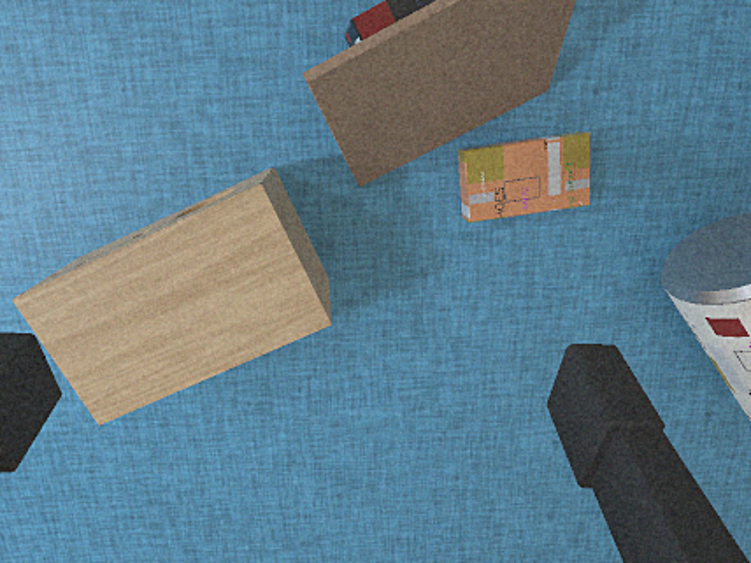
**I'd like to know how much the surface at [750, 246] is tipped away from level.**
About 90 degrees.

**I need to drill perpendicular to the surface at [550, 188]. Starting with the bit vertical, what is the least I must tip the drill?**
About 0 degrees.

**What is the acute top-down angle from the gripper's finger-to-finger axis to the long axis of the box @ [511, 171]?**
About 8 degrees.

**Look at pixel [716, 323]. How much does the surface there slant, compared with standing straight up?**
About 27 degrees.

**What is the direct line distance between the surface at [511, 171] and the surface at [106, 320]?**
About 20.3 centimeters.

